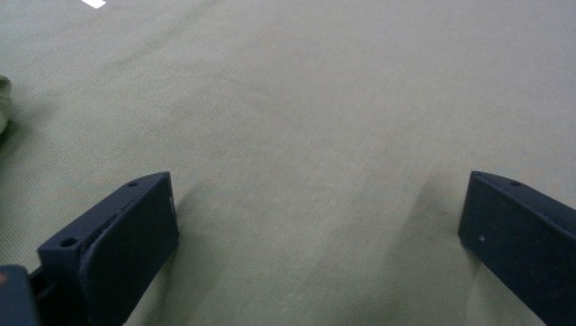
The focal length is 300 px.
If you measured from the camera, would pixel <329, 193> or pixel <561, 65> be closer?
pixel <329, 193>
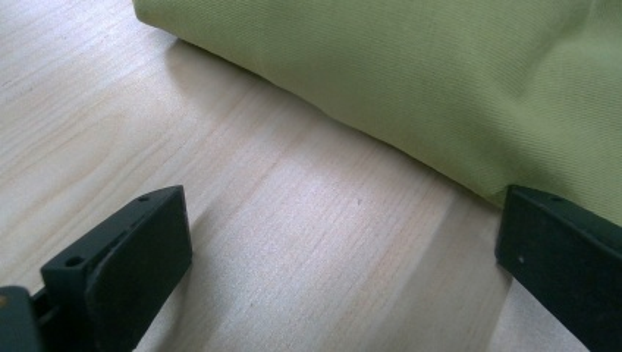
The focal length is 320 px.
If you measured from the camera, would pixel <77, 226> or pixel <553, 191> be closer?
pixel <553, 191>
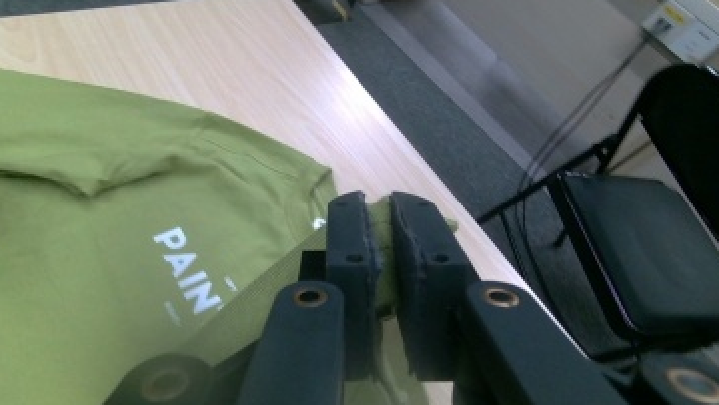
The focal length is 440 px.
If you measured from the camera, would pixel <590, 66> or pixel <674, 288> be closer?
pixel <674, 288>
